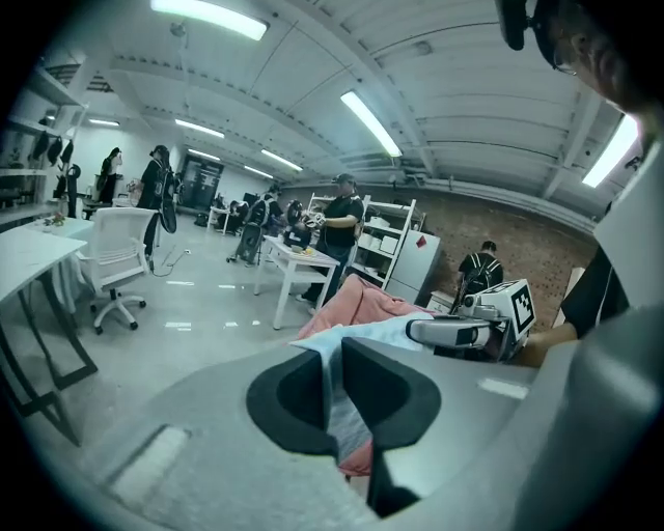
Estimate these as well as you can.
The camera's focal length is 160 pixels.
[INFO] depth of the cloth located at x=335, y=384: 0.09 m
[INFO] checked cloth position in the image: not in frame
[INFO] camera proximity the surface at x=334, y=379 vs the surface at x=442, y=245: the surface at x=334, y=379
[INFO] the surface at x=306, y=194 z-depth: 5.03 m
